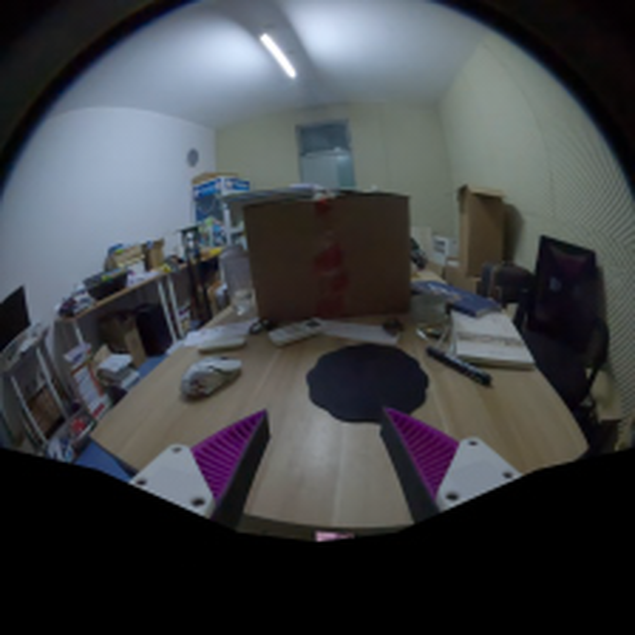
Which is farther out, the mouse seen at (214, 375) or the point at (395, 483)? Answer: the mouse seen at (214, 375)
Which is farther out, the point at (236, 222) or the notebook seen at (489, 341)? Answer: the point at (236, 222)
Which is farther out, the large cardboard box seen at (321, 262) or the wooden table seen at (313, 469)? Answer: the large cardboard box
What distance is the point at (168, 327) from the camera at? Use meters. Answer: 2.236 m
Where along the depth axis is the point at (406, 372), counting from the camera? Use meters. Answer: 0.393 m
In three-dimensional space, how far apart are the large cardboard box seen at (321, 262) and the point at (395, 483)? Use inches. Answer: 19.8 in
